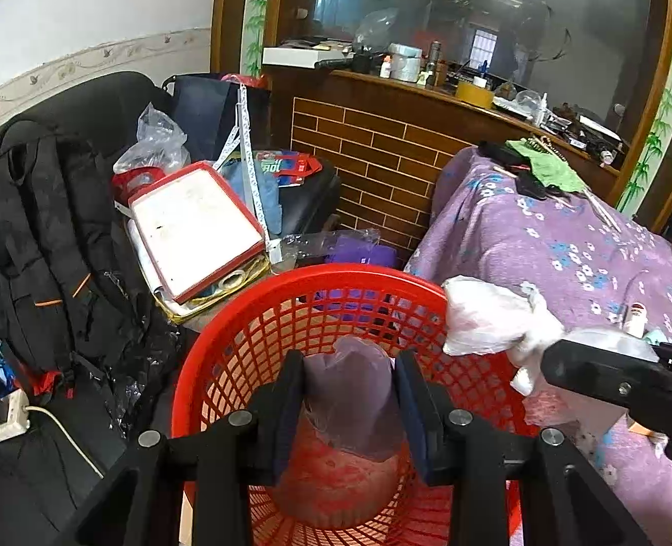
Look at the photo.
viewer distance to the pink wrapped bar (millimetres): Not in view.
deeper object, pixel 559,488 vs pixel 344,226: pixel 344,226
